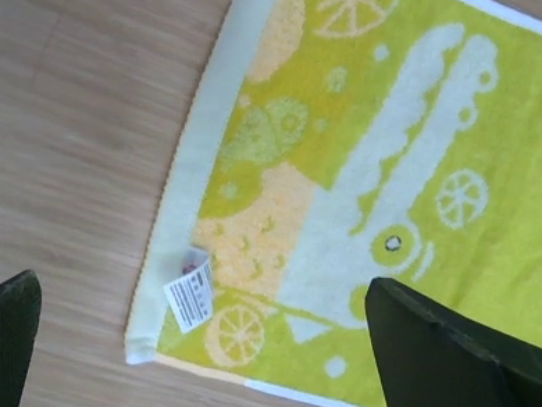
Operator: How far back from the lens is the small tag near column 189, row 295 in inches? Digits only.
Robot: 10.9
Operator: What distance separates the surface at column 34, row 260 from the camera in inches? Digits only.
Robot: 10.8
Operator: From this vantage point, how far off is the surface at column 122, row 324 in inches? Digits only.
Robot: 11.6
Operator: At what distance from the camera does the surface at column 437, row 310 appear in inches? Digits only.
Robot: 4.7
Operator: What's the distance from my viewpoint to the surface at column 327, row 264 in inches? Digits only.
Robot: 12.2
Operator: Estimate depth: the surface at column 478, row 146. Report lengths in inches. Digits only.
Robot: 12.3
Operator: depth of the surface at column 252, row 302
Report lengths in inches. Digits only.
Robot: 12.1
